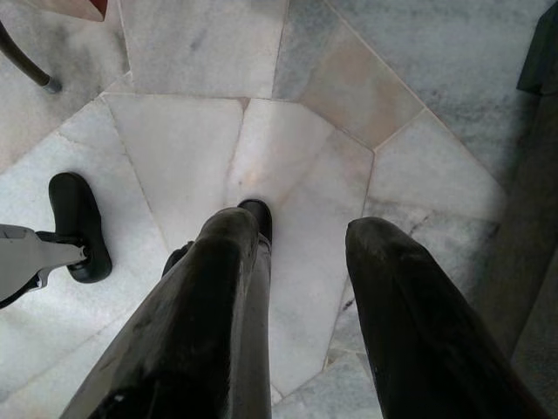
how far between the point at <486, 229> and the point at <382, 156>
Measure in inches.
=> Around 9.5 inches
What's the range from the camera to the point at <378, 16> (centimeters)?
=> Around 58.5 centimeters
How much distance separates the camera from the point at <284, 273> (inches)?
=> Around 25.6 inches
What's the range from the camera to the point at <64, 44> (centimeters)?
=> Around 58.7 centimeters
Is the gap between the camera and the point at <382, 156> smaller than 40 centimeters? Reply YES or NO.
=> NO
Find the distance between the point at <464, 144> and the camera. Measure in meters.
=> Around 0.626 meters
